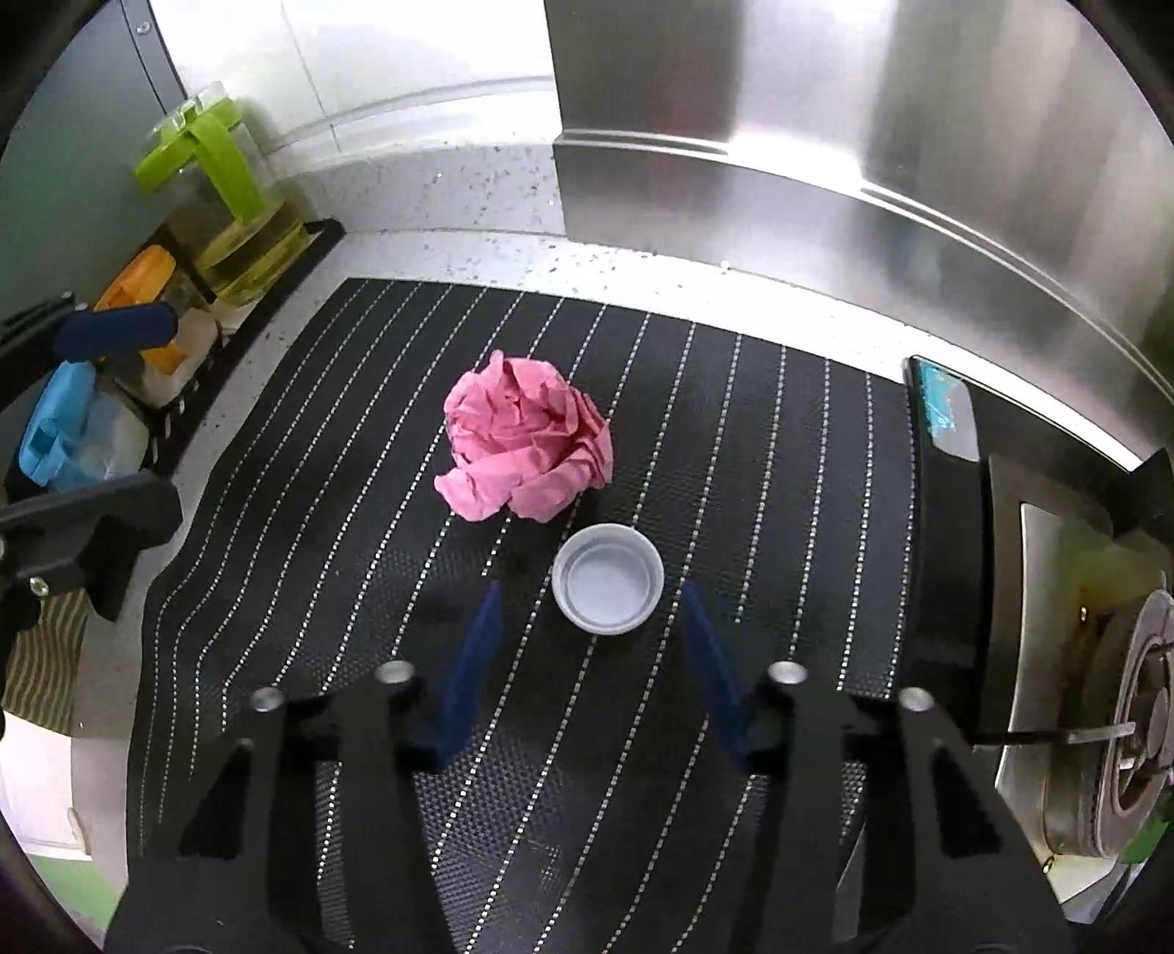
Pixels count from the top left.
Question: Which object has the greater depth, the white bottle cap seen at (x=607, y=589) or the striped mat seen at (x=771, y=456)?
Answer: Looking at the white bottle cap seen at (x=607, y=589) and the striped mat seen at (x=771, y=456), the one further back is the striped mat.

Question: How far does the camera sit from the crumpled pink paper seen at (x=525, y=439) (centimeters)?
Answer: From where the picture was taken, the crumpled pink paper seen at (x=525, y=439) is about 13.3 cm away.

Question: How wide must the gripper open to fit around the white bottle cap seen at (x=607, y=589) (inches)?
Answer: To grasp the white bottle cap seen at (x=607, y=589), the gripper must open about 1.3 in.

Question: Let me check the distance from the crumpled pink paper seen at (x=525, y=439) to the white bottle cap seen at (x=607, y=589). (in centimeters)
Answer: The segment joining the crumpled pink paper seen at (x=525, y=439) and the white bottle cap seen at (x=607, y=589) has a length of 5.0 cm.

